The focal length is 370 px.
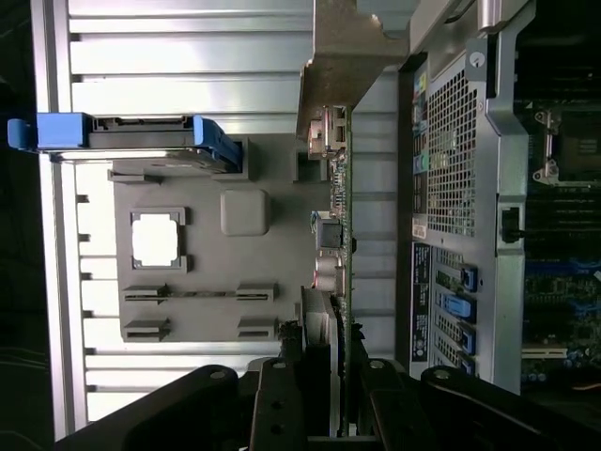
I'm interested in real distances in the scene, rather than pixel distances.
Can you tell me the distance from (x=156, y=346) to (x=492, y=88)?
375 millimetres

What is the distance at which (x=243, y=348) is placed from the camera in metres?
0.384

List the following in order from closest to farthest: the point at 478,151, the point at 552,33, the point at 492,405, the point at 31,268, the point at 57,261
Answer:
the point at 492,405 → the point at 478,151 → the point at 552,33 → the point at 57,261 → the point at 31,268

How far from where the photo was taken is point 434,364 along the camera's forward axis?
1.163 ft

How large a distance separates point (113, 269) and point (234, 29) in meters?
0.272

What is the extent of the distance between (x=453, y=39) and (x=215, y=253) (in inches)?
11.17

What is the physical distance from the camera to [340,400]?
4.66 inches

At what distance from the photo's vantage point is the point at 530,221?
35.3 centimetres

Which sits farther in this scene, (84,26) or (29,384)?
(29,384)

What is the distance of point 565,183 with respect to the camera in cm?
35.0

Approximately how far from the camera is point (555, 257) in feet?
1.167

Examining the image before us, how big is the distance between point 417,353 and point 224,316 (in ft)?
0.642

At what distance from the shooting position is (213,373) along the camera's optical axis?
0.101 meters

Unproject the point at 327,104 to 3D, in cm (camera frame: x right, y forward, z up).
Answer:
(1.0, 12.7, 4.3)

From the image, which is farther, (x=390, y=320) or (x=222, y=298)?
(x=390, y=320)

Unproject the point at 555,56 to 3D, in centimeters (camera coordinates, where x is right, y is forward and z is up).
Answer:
(23.9, 34.1, 16.2)

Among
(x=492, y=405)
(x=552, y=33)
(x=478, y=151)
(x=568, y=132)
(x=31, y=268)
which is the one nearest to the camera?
(x=492, y=405)

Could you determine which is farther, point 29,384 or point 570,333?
point 29,384

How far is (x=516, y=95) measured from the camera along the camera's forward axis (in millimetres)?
345

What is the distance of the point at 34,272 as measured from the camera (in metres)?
1.276

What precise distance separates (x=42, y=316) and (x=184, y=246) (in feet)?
4.072

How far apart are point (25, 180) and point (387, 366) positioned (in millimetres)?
1518

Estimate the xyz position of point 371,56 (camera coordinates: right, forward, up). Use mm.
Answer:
(18, 94, 44)
